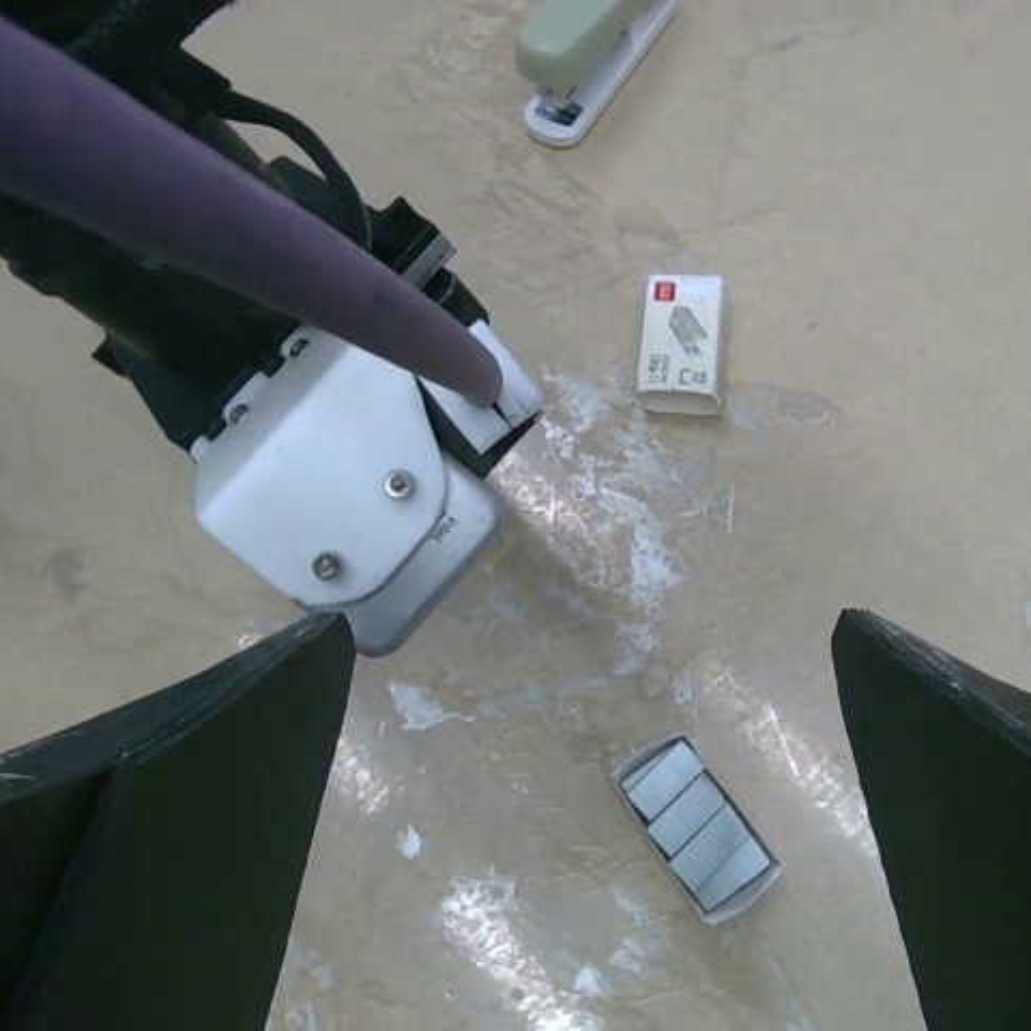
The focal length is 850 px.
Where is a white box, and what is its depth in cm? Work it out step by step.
Pixel: (681, 364)
Edges: (681, 276), (681, 413)
Size in pixels = 413 - 276 = 137 px
Physical size ≈ 5.7 cm
Distance = focal length × physical size / size in pixels = 850 × 5.7 / 137 = 35.4 cm
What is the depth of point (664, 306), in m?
0.339
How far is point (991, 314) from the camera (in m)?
0.343
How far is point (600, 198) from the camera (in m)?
0.377
